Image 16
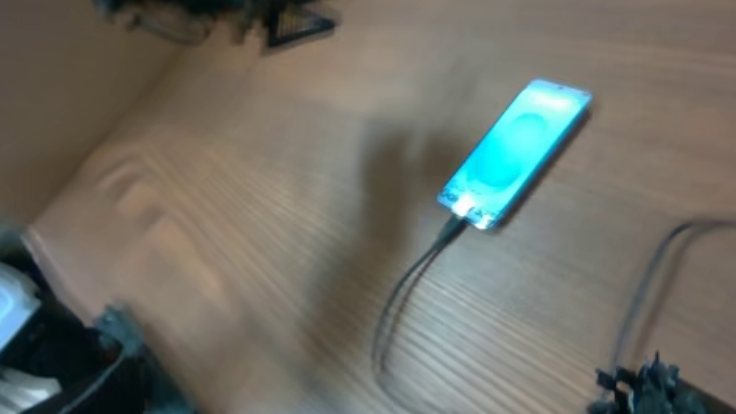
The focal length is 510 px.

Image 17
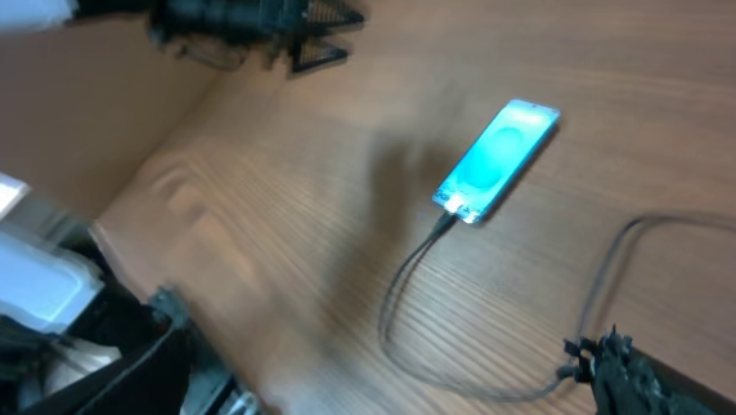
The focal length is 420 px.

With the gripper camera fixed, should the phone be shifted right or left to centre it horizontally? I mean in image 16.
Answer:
left
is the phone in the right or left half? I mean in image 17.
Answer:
right
